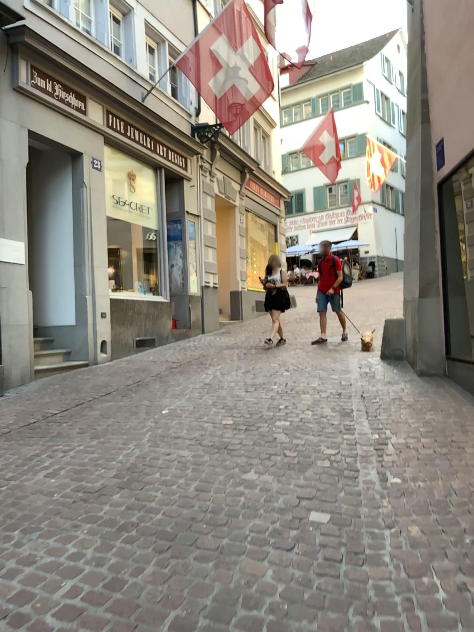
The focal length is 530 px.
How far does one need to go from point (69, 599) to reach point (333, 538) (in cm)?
116

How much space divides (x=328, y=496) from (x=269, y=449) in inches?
30.0

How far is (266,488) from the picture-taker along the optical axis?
117 inches

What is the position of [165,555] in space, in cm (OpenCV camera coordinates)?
(-31, 107, 229)

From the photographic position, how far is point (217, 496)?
9.44 ft

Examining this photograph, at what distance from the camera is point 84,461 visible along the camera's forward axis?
3424 millimetres

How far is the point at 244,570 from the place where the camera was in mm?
2188

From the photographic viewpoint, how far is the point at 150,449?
11.8 ft

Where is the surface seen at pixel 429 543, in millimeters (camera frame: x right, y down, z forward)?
(863, 1043, 2361)

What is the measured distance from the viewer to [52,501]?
2.85m

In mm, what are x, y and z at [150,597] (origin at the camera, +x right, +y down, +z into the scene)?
(-323, 1090, 2002)

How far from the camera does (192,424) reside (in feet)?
13.6

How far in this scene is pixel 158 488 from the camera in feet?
9.77

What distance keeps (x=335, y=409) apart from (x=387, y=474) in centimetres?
133

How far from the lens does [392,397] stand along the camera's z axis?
4707mm
